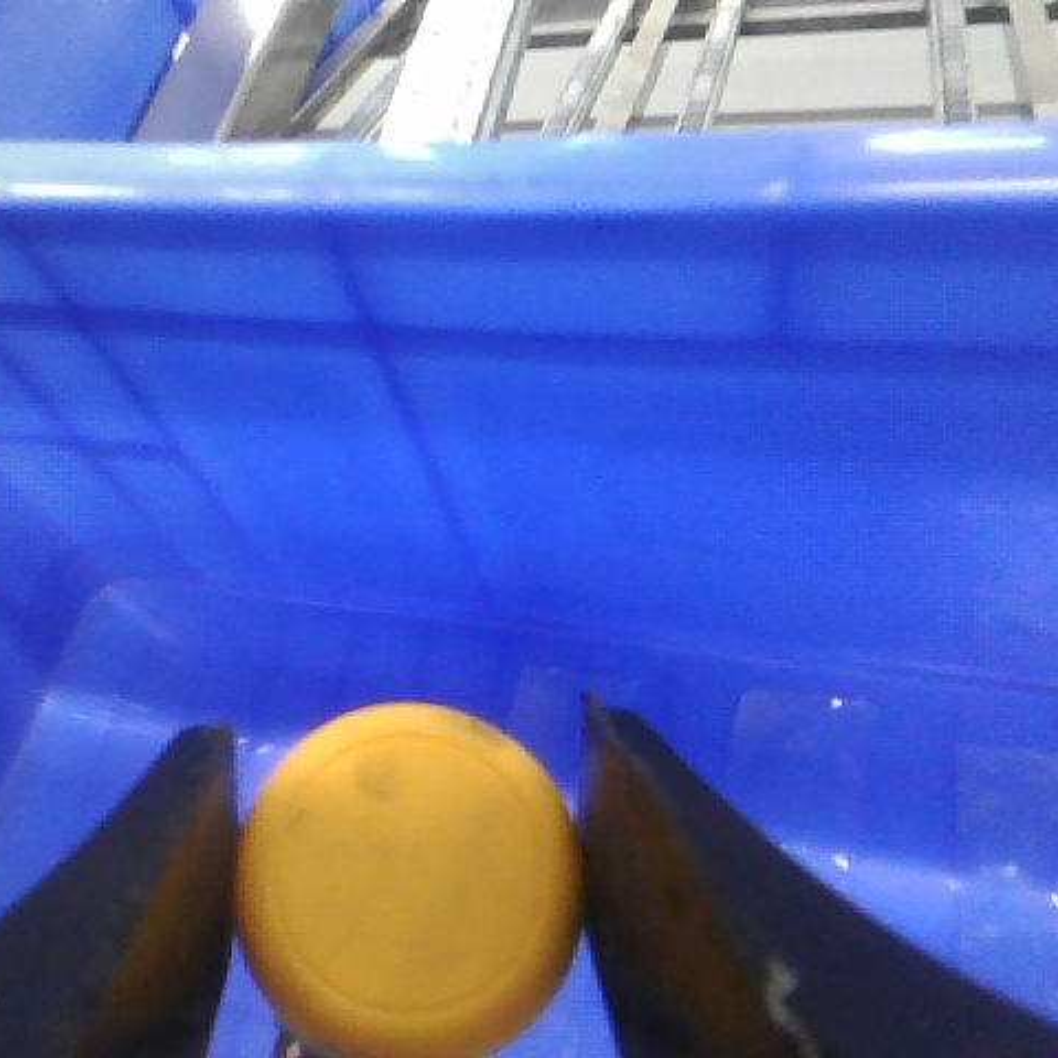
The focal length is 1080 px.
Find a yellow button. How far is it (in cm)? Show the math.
Position in the image: (411, 854)
Edge pixels: (239, 880), (578, 880)
Apparent size = 578 - 239 = 339 px
Physical size ≈ 3.2 cm
Depth = focal length * physical size / apparent size = 1080 * 3.2 / 339 = 10.2 cm
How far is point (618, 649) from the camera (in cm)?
27.6
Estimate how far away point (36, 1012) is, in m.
0.067
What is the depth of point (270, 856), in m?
0.103
